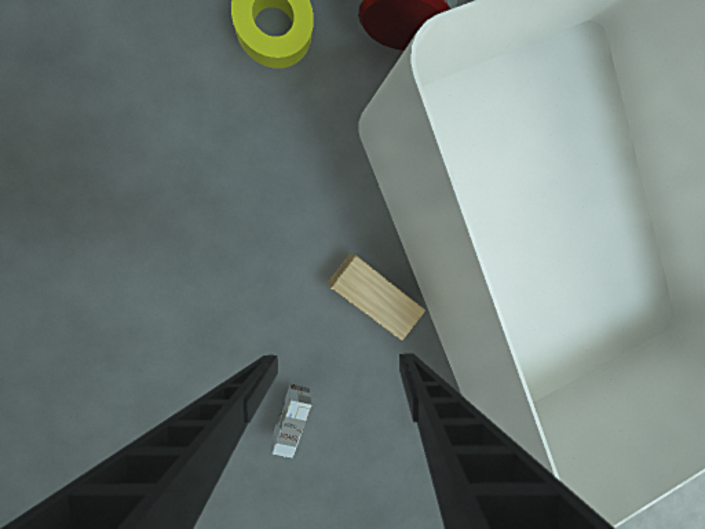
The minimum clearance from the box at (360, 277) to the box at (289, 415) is 9.1 centimeters.
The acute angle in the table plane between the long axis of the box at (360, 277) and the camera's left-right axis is 38 deg.
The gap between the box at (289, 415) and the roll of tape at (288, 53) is 28.0 centimeters.
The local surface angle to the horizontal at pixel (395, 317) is 0 deg.
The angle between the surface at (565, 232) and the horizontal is 0 deg.
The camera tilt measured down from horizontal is 77 deg.
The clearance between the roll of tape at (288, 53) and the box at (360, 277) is 16.8 centimeters.
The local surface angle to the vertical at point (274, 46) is 90 deg.
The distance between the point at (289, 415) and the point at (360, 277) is 13.3 centimeters.
